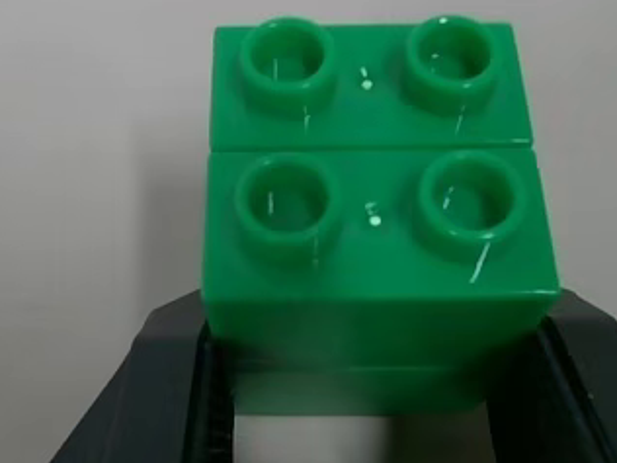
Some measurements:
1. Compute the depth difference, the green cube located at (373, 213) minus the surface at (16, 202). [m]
-0.038 m.
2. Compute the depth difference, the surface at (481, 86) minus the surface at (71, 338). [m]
-0.024 m.
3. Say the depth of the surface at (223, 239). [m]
0.077 m.
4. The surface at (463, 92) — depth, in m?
0.082 m.
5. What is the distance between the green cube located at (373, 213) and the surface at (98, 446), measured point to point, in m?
0.034 m.
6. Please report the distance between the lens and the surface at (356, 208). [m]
0.079 m.
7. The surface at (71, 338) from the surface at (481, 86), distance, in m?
0.064 m.
